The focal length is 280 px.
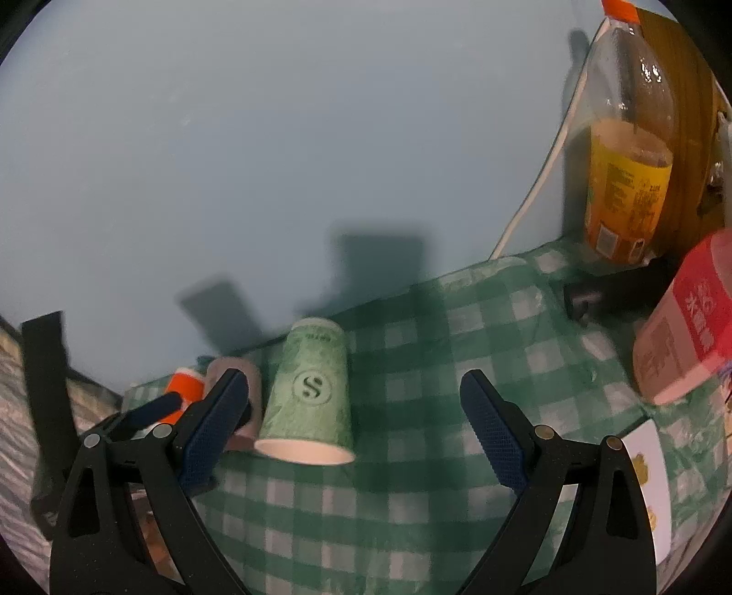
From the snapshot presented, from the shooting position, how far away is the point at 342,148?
190mm

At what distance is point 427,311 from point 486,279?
0.07 metres

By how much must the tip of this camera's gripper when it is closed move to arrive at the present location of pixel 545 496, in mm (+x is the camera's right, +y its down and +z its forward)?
(44, 10, -86)

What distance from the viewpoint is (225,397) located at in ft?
0.29

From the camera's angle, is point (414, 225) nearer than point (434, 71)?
No

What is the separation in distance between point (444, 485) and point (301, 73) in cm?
32.7

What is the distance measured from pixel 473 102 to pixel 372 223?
0.453ft

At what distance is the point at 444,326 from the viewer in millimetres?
277

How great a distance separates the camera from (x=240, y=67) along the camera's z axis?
130mm

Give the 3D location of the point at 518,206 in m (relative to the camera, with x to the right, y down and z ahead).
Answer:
(0.161, -0.090, 0.236)

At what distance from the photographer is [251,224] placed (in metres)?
0.23

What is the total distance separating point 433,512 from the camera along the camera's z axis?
17.7cm

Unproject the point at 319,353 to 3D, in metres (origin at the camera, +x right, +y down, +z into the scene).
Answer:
(-0.032, 0.049, 0.248)

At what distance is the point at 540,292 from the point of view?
0.793 ft

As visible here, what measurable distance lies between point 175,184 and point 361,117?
16.0 centimetres

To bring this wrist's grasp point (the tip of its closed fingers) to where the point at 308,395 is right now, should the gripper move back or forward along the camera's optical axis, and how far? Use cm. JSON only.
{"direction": "forward", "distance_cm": 8.5}

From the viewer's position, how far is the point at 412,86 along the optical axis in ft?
0.51

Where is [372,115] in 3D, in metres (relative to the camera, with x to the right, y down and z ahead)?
(0.012, -0.130, 0.171)

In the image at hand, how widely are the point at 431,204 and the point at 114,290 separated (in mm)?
389

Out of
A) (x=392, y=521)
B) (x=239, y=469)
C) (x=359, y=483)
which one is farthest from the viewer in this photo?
(x=239, y=469)

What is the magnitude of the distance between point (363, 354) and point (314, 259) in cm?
11.4

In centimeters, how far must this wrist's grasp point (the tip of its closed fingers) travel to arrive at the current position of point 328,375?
11.2

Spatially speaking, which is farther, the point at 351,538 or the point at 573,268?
the point at 573,268

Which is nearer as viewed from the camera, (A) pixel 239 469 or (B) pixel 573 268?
(B) pixel 573 268

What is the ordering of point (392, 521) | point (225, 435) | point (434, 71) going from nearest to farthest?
point (225, 435)
point (434, 71)
point (392, 521)

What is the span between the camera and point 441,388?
243 millimetres

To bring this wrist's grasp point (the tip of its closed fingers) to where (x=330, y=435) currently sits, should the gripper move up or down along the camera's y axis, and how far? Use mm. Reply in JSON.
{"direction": "down", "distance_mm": 68}
